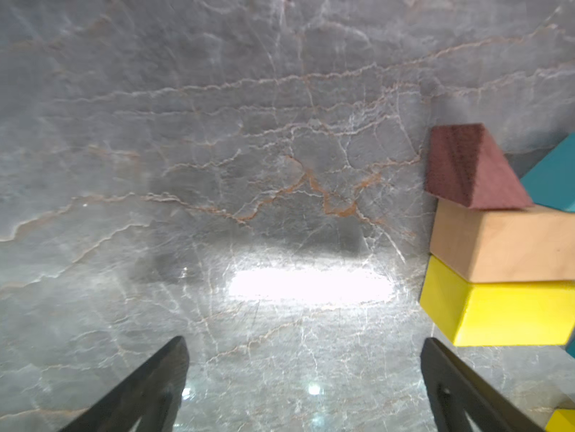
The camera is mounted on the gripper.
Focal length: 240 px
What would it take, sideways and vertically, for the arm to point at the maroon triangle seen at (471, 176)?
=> right: 6 centimetres and up: 6 centimetres
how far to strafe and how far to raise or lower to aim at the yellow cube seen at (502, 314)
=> right: 9 centimetres and up: 1 centimetre
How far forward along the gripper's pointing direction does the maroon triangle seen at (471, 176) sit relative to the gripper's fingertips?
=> 2 centimetres
